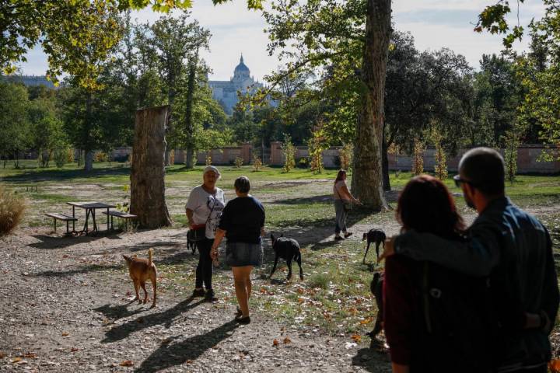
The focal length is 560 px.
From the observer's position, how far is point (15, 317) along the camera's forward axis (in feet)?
24.2

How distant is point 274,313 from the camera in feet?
25.1

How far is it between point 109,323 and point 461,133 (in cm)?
2690

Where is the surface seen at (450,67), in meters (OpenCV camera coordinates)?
(9.17, -6.41, 30.05)

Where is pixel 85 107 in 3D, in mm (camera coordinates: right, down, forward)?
(-18911, -7662, 54312)

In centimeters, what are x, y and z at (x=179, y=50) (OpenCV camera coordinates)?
(-1016, -1370, 5647)

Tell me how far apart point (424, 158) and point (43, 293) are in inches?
1800

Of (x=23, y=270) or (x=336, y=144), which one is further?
(x=336, y=144)

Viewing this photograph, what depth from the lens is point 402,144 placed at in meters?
32.8

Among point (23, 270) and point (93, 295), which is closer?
point (93, 295)

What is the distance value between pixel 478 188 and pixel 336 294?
645 centimetres

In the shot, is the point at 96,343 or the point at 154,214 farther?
the point at 154,214

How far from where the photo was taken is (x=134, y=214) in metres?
16.3

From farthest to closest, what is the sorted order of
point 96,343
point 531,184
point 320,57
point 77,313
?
point 531,184
point 320,57
point 77,313
point 96,343

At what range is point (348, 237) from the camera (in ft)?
49.8

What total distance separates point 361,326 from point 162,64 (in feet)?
176

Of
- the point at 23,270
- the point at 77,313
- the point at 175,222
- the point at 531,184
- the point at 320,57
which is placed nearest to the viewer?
the point at 77,313

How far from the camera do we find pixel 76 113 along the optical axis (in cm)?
5338

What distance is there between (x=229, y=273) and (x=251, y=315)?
9.34ft

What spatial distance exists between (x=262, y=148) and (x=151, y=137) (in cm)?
5676

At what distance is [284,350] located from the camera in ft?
20.3

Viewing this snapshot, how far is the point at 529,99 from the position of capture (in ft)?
68.3

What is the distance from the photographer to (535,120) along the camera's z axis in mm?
49562
